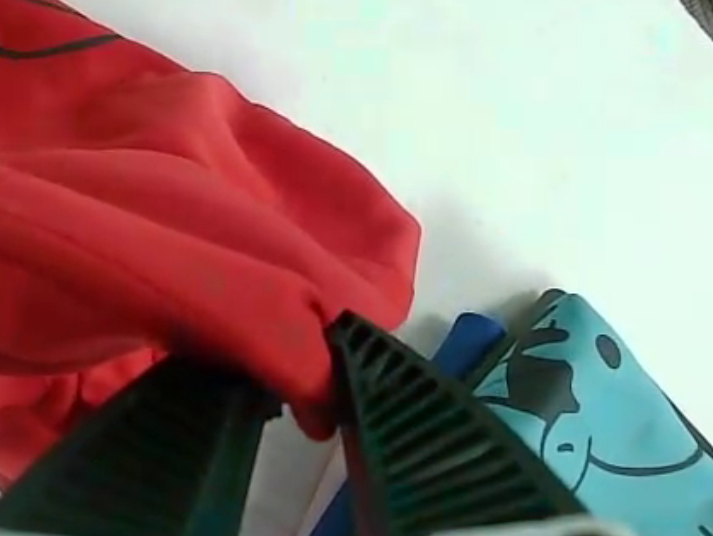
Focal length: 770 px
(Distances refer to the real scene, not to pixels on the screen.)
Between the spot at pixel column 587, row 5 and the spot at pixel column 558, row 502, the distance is 291 mm.
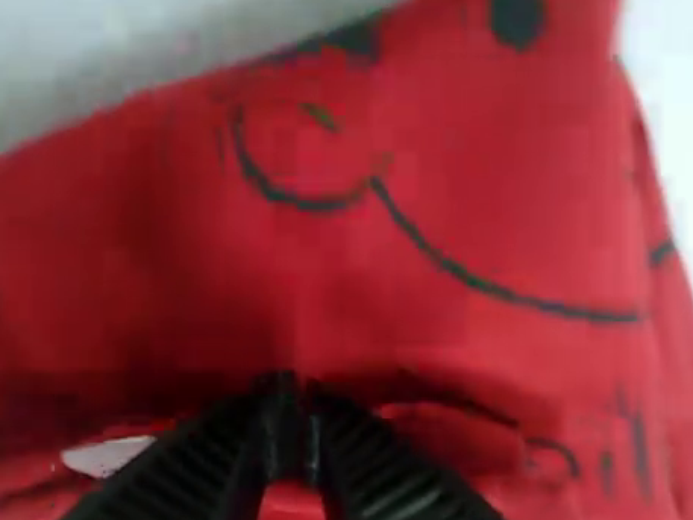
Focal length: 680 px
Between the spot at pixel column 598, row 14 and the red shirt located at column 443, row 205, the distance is 44 mm.
